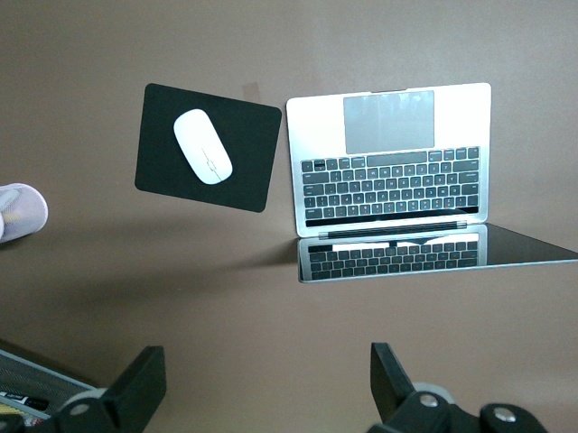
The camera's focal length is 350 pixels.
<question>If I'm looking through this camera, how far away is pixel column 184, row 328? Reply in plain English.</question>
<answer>Approximately 0.591 meters.</answer>
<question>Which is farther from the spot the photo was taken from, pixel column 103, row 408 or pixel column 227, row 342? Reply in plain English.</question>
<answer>I'd go with pixel column 227, row 342.</answer>
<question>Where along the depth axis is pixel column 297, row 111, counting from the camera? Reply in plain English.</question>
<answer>Somewhere near 0.517 meters.</answer>
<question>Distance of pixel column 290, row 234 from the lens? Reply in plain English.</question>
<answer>Roughly 0.560 meters from the viewpoint.</answer>
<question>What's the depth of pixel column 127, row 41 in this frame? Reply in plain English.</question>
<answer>Looks like 0.503 meters.</answer>
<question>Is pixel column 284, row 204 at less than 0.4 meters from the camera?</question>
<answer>no</answer>
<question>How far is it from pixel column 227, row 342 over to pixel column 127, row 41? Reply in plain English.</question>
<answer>Close to 0.494 meters.</answer>
